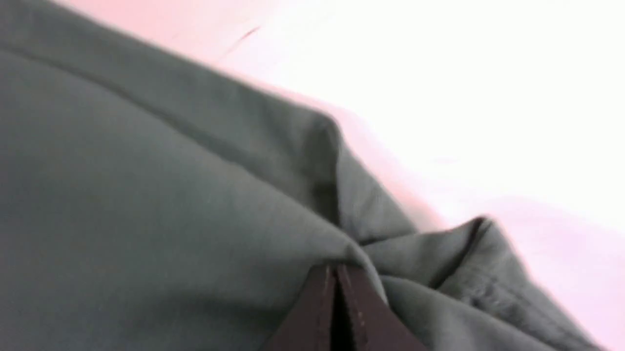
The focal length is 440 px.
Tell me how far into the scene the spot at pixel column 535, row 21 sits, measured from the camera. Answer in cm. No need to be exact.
19cm.

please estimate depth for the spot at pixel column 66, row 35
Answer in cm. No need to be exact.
Approximately 20cm.

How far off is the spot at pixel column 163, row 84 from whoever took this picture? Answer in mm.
Around 185mm.

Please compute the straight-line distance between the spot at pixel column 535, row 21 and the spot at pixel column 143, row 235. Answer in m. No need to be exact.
About 0.18m apart.

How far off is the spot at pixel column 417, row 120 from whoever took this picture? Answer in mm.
Roughly 180mm.

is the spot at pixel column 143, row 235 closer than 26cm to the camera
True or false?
true

